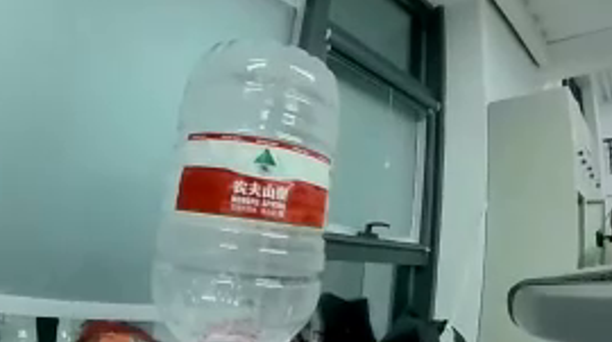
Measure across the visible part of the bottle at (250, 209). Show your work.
Real size: about 19.0 cm
Edge pixels: (170, 198), (323, 219)
Size in pixels = sqrt((323 - 170)^2 + (219 - 198)^2) = 154 px
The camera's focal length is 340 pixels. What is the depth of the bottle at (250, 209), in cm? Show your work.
Depth = focal length * real size / size in pixels = 340 * 19.0 / 154 = 41.9 cm
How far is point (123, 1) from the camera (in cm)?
83.0
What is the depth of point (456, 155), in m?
1.66
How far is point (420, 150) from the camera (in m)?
1.74
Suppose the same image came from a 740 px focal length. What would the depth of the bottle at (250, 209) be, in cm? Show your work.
Depth = focal length * real size / size in pixels = 740 * 19.0 / 154 = 91.3 cm
